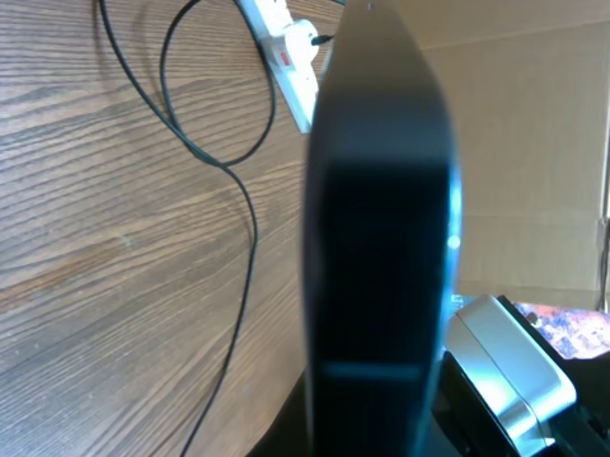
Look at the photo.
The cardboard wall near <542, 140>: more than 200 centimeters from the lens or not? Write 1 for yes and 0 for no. 0
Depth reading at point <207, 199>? 47.3 centimeters
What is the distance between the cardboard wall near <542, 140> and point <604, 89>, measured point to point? 14.1 centimeters
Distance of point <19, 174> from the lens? 31.9 centimeters
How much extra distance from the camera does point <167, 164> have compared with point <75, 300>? 7.0 centimeters
